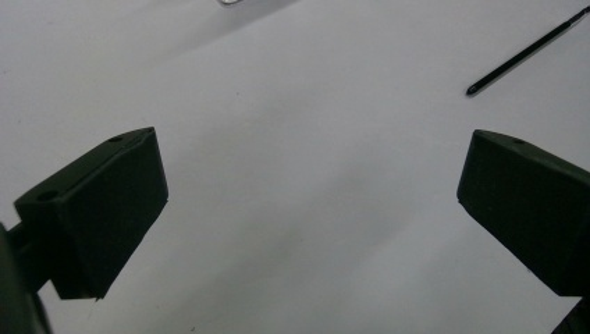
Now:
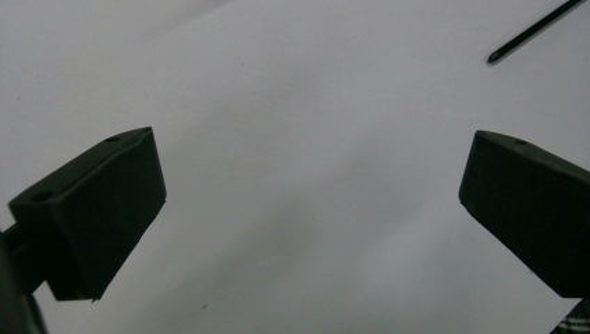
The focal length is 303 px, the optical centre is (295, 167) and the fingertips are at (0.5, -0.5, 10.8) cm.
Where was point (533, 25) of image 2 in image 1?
[509, 60]
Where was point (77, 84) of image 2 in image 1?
[77, 108]
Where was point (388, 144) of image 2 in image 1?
[375, 168]
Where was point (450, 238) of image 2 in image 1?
[438, 254]
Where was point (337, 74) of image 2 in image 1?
[326, 104]
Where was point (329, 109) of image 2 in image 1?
[318, 135]
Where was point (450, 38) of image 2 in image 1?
[431, 72]
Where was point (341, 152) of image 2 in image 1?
[330, 176]
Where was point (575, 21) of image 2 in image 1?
[545, 58]
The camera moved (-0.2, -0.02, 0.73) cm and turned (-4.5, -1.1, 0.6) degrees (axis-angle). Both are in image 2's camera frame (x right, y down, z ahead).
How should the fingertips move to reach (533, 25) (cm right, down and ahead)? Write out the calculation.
In image 1: (509, 60)
Lens distortion: small
Corrected for the turn = (509, 60) rotated by (4.5, 1.1, -0.6) degrees = (524, 28)
Parallax in x = 524 - 533 = -9 px, too small to triangulate
Depth by eye ≈ 19.7 cm
Right of the camera ≈ 15.7 cm
Down from the camera ≈ -9.3 cm
Offset = (right, down, depth) - fingertips = (15.7, -9.3, 19.7) - (0.5, -0.5, 10.8) = (15.2, -8.8, 8.9) cm
Between the fingers? no
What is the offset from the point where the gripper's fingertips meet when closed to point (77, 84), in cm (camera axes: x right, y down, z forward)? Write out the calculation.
In image 1: (77, 108)
Lens distortion: small
Corrected for the turn = (77, 108) rotated by (4.5, 1.1, -0.6) degrees = (81, 86)
Parallax in x = 81 - 77 = 4 px, too small to triangulate
Depth by eye ≈ 18.8 cm
Right of the camera ≈ -13.7 cm
Down from the camera ≈ -5.2 cm
Offset = (right, down, depth) - fingertips = (-13.7, -5.2, 18.8) - (0.5, -0.5, 10.8) = (-14.2, -4.7, 8.0) cm
Between the fingers? no
